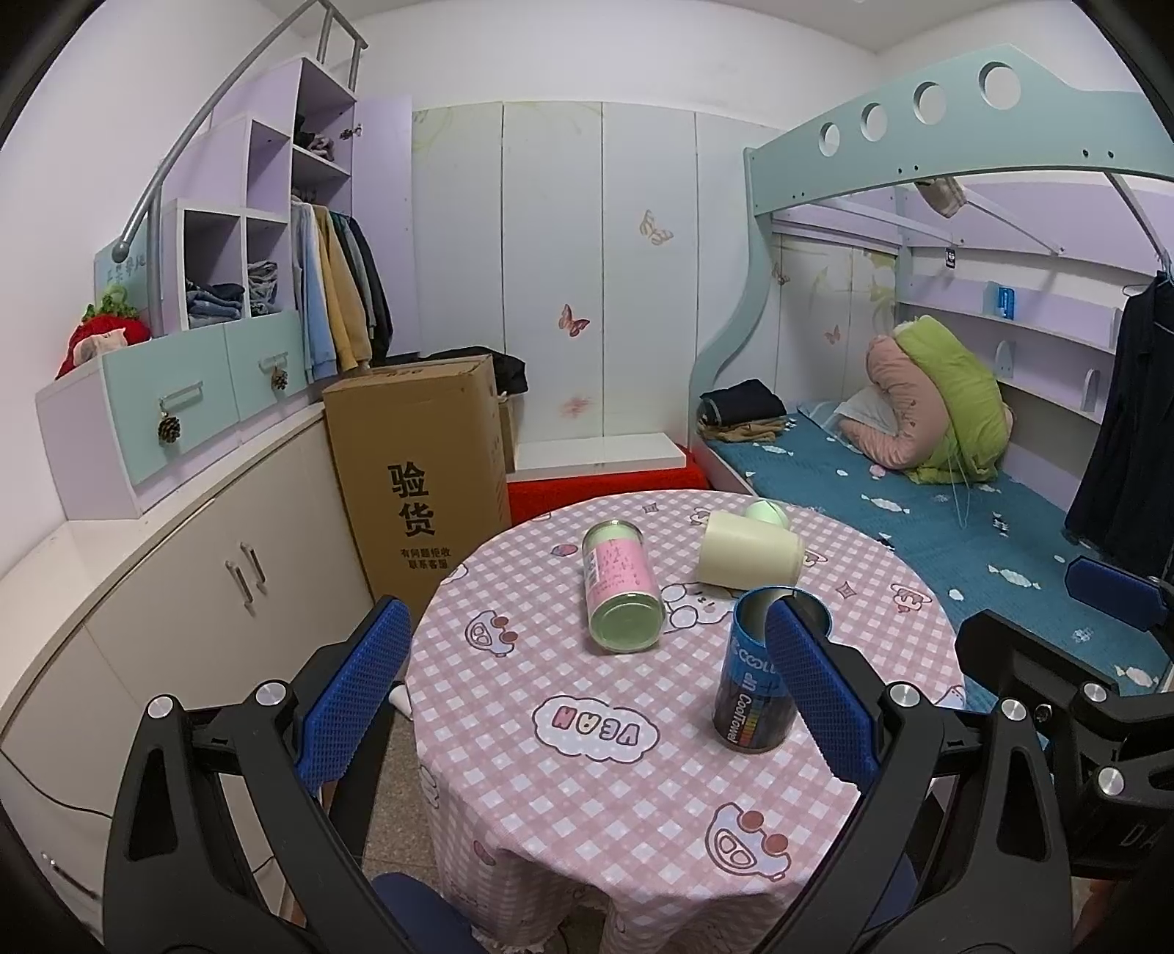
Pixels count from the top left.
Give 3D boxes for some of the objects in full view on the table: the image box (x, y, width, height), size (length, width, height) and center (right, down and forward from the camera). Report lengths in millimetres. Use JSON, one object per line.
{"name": "light green round lid", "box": [590, 595, 74, 57], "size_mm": [58, 7, 57], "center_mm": [35, 130, 368]}

